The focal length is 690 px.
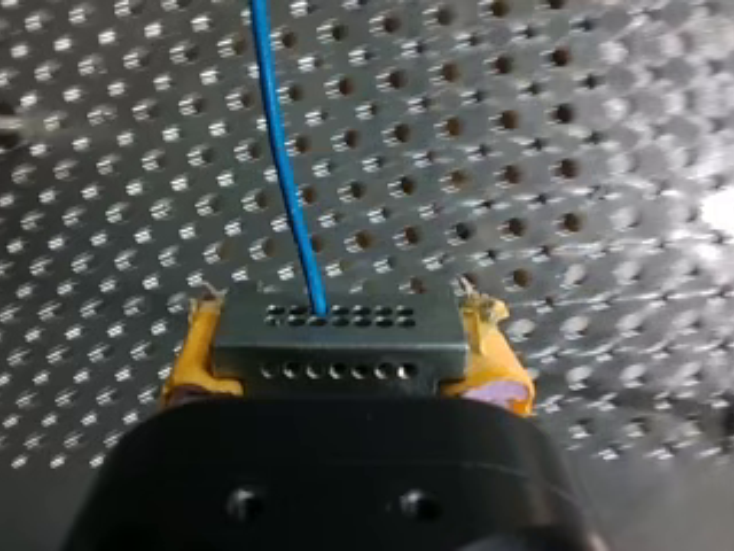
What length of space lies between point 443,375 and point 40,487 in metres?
0.30

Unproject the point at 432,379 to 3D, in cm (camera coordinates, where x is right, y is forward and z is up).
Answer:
(1.1, 11.5, -1.7)

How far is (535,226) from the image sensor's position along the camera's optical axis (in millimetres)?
280

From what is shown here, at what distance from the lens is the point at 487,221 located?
0.928ft

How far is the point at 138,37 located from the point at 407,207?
0.14 m

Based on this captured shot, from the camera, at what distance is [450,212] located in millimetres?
285

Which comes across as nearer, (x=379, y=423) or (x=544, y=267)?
(x=379, y=423)

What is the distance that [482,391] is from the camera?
0.12m

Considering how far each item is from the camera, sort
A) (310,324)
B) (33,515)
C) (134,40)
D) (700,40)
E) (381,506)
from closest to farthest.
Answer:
1. (381,506)
2. (310,324)
3. (700,40)
4. (134,40)
5. (33,515)

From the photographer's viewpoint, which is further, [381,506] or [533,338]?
[533,338]

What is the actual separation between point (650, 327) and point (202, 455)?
24.1 cm

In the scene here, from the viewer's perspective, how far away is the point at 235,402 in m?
0.09

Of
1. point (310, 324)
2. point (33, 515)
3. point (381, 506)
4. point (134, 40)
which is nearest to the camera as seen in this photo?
point (381, 506)

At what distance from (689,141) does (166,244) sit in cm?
21.7

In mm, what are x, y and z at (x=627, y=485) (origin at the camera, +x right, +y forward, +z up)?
(108, 290, -87)

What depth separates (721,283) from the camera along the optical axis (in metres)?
0.27

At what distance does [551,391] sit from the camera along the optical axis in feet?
0.95

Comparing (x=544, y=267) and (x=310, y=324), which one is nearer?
(x=310, y=324)

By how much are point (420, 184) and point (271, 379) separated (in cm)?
18.2

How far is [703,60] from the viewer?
262 millimetres

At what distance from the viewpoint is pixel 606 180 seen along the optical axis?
0.27m

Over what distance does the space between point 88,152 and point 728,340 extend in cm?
27.8

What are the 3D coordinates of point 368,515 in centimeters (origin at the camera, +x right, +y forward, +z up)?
(0.0, 7.1, -2.5)
